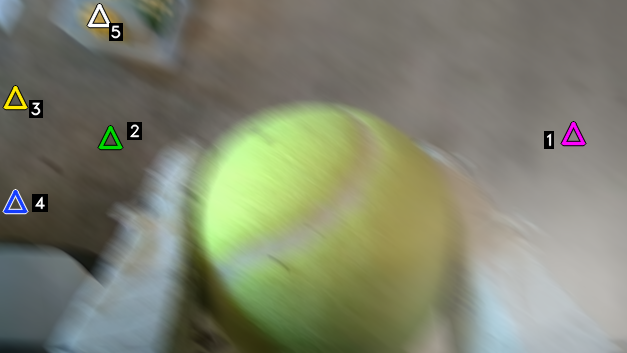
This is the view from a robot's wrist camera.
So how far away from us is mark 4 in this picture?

63.6 cm, roughly.

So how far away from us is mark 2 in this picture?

67.6 cm.

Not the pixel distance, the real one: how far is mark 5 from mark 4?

I'd say 34.2 cm.

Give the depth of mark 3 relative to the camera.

Looks like 67.6 cm.

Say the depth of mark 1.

Around 76.0 cm.

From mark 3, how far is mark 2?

roughly 18.9 cm

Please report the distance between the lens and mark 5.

66.7 cm.

